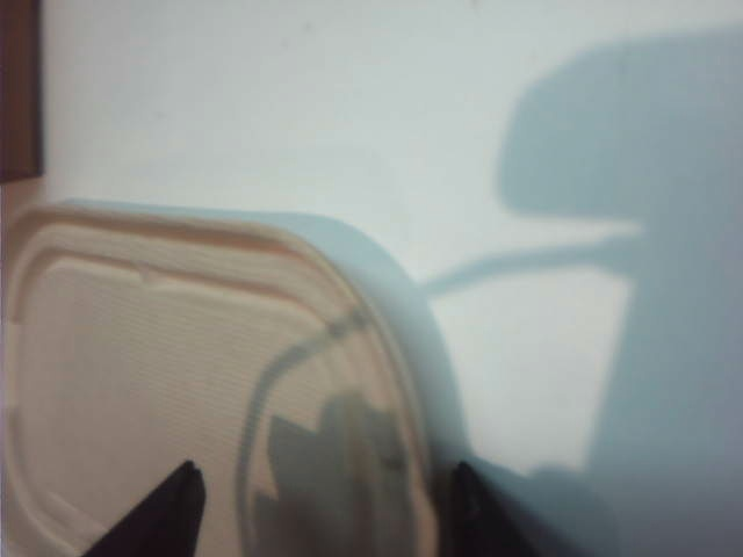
(1) Is the lid inside 16 cm of the manipulator's finger tips?
Solution: yes
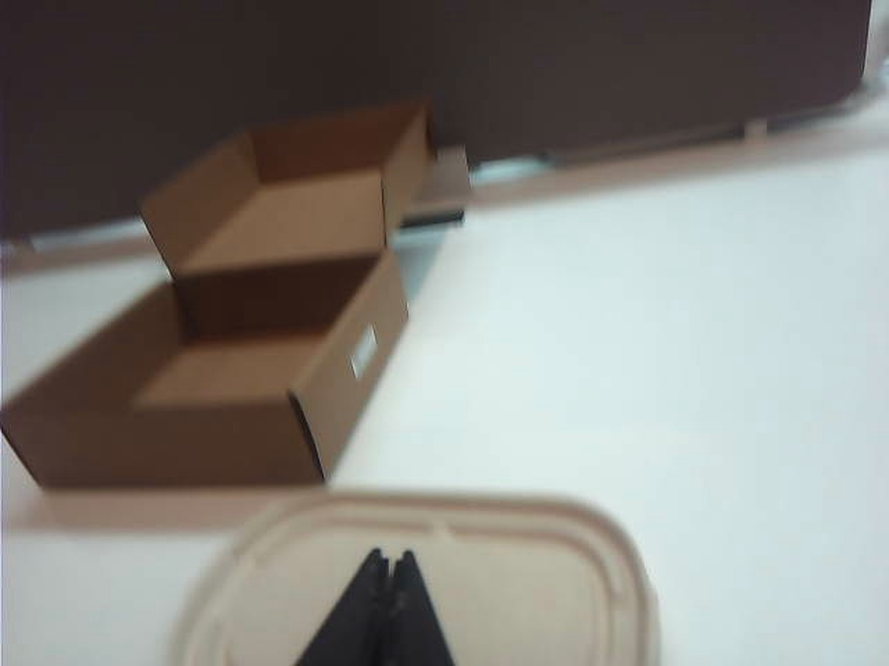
(2) Is the box at (236, 378) inside 80 cm of the manipulator's finger tips?
Solution: yes
